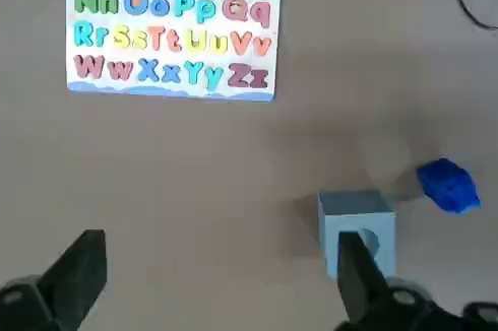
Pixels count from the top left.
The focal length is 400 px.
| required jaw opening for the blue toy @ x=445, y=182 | 0.06 meters |
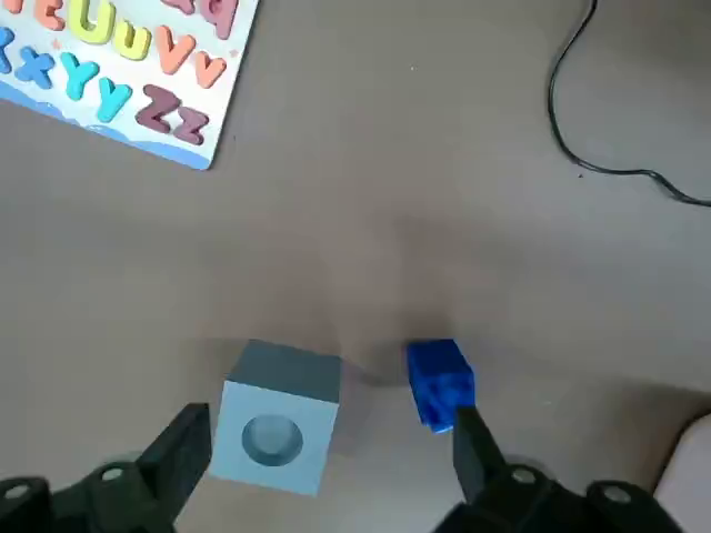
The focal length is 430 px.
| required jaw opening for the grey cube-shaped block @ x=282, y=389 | 0.09 meters |
